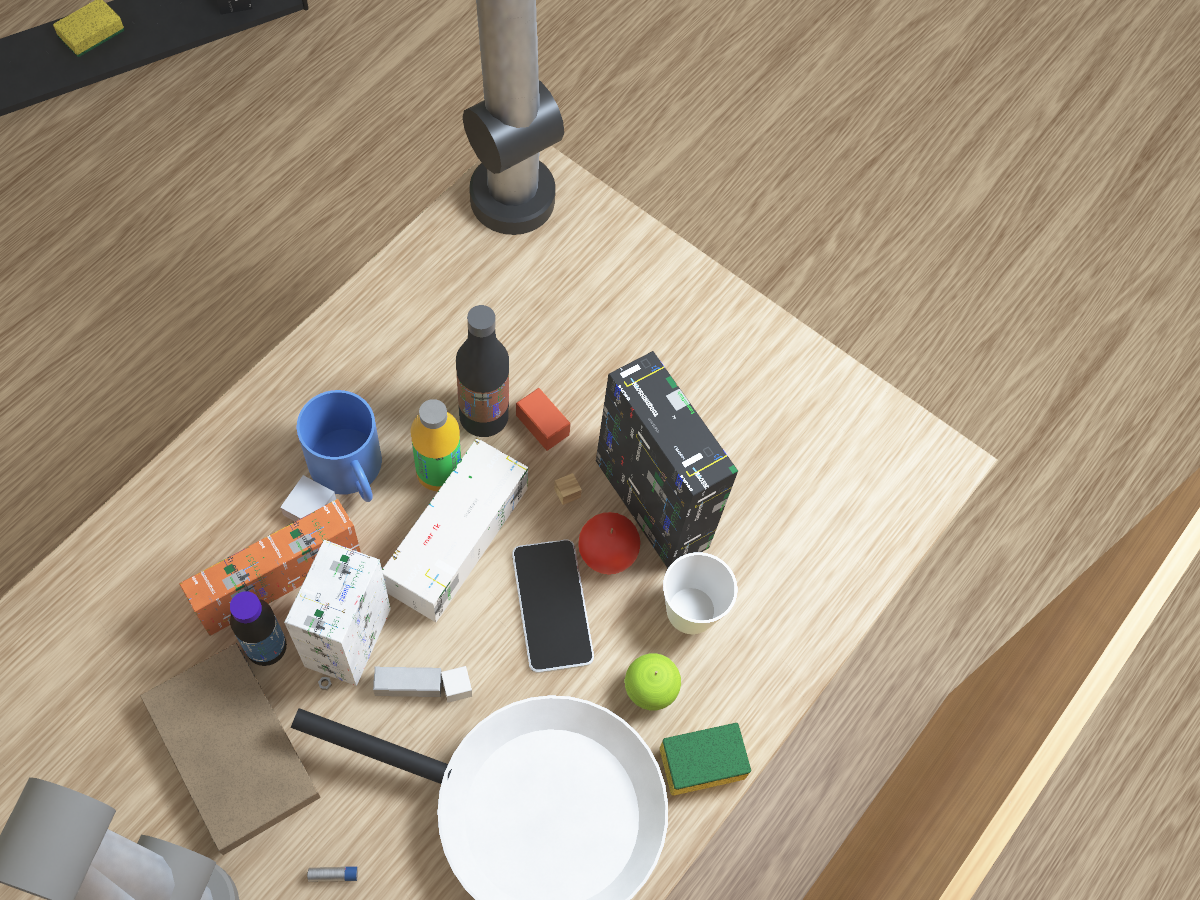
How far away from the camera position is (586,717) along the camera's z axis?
1480 mm

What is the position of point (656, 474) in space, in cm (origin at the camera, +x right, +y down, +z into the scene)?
(6.0, 2.6, 146.1)

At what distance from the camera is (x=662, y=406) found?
1431mm

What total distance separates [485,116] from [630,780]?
78.0 centimetres

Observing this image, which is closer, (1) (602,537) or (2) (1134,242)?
(1) (602,537)

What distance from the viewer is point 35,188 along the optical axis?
2598 millimetres

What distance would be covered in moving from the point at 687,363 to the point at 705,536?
261mm

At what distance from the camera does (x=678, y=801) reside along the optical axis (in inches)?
58.06

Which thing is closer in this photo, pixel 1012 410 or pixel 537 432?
pixel 537 432

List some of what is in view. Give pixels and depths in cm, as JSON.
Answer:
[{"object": "mug", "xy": [337, 436], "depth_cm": 163.0}, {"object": "cube", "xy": [567, 489], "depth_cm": 159.8}]

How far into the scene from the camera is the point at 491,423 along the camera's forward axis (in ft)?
5.305

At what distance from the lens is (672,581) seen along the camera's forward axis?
1535 mm

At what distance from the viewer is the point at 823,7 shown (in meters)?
2.922

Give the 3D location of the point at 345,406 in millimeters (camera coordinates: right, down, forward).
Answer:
(-295, -50, 1581)

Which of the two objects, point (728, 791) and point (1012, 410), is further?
point (1012, 410)

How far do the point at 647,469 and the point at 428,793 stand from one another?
0.419 m

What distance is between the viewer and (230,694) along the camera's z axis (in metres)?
1.466

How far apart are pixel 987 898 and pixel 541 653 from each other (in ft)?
3.391
